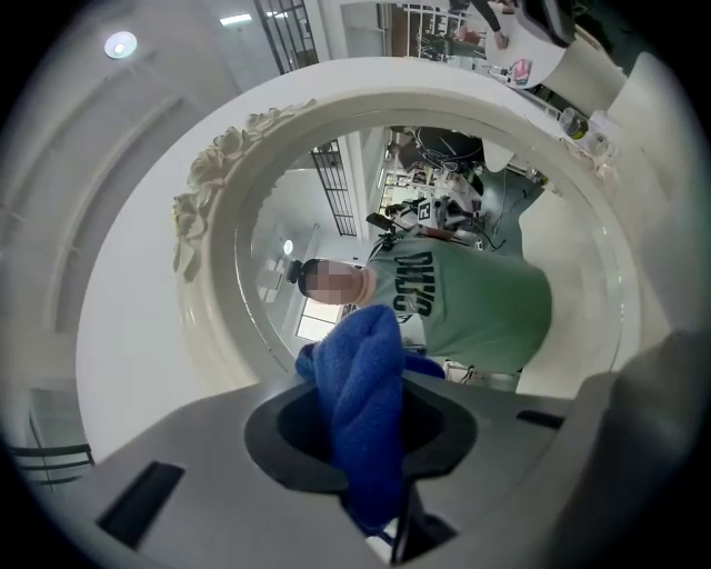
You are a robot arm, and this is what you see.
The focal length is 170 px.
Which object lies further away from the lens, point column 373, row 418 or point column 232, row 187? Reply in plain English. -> Point column 232, row 187 is the farther one.
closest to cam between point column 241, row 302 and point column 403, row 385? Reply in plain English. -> Point column 403, row 385 is nearer the lens.
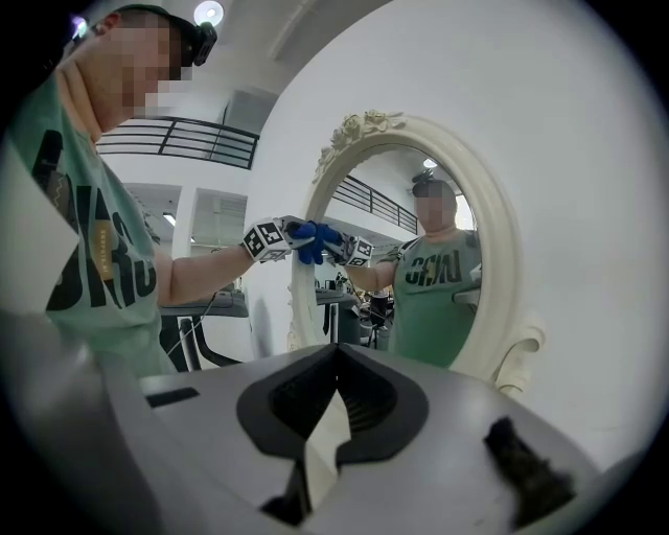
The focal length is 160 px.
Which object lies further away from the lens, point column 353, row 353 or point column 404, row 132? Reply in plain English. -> Point column 404, row 132 is the farther one.
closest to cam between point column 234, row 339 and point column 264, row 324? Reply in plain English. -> Point column 234, row 339 is nearer the lens.
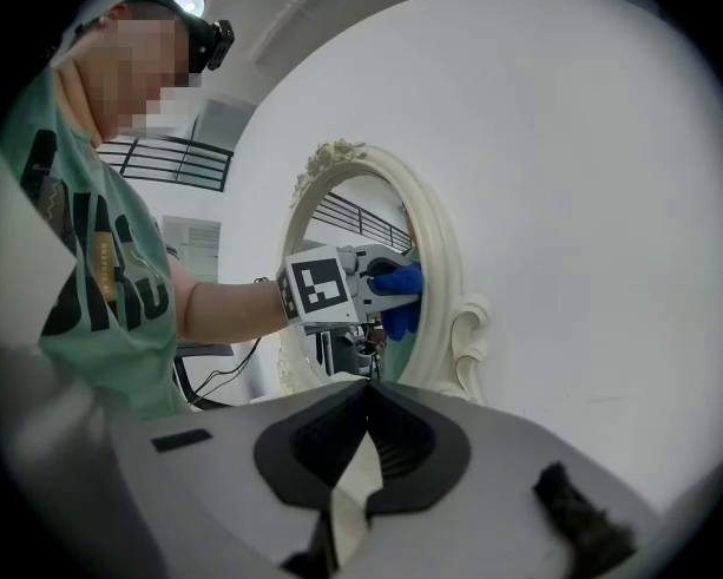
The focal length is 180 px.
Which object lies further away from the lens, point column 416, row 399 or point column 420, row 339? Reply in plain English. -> Point column 420, row 339 is the farther one.
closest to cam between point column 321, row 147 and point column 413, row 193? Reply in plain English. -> Point column 413, row 193 is nearer the lens.
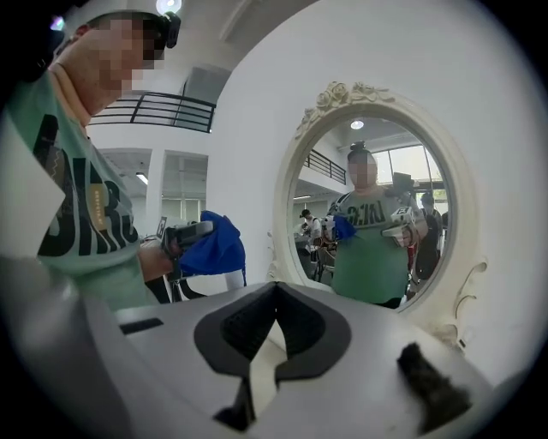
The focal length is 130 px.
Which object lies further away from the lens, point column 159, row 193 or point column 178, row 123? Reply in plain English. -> Point column 178, row 123 is the farther one.
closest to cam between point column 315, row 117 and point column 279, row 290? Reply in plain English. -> Point column 279, row 290 is nearer the lens.
